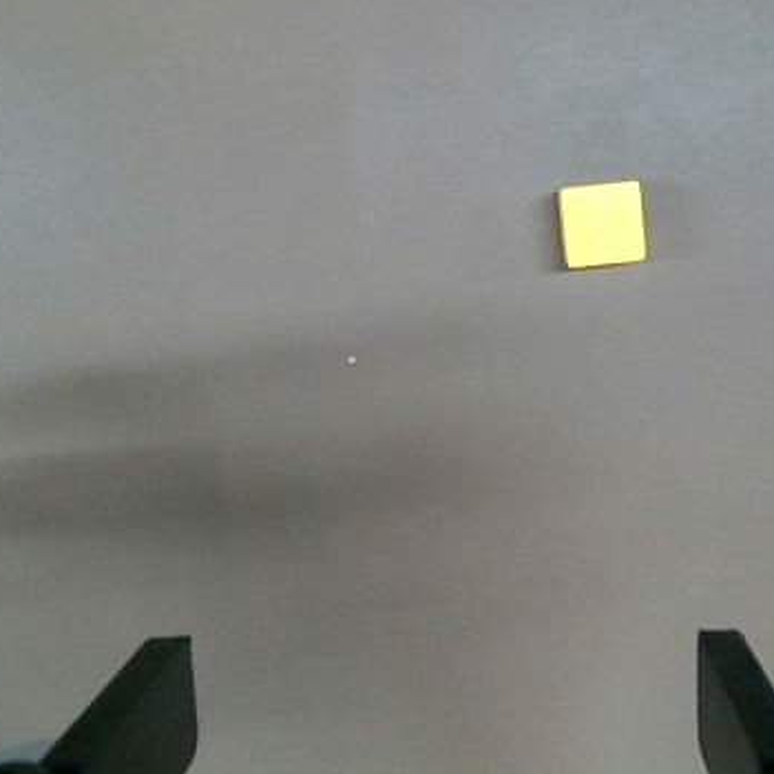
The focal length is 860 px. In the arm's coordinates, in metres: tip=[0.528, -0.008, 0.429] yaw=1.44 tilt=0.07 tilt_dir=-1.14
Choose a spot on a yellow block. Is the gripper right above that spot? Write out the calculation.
Yellow block: pixel (602, 213)
Spot straight below the gripper: (515, 330)
Offset right in the image ≈ 0.055 m
Offset up in the image ≈ 0.079 m
Image right, in the arm's axes = (cos(yaw), sin(yaw)) = (cos(1.44), sin(1.44)) = (0.130, 0.991)
Image up, in the arm's axes = (-sin(yaw), cos(yaw)) = (-0.991, 0.130)
Move = offset right × image right + offset up × image up = 0.055 × (0.130, 0.991) + 0.079 × (-0.991, 0.130) = (-0.071, 0.065) m
Goal = tip + move = (0.528, -0.008) + (-0.071, 0.065) = (0.457, 0.057) m
Length of the move = √((-0.071)² + 0.065²) = 0.096 m
Lined up (within 0.02 m)? 0.096 ≥ 0.02, so no
